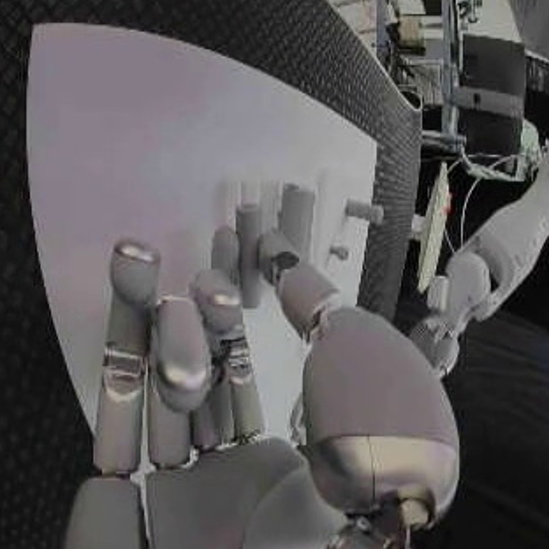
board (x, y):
(113,146)
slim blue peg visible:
NO
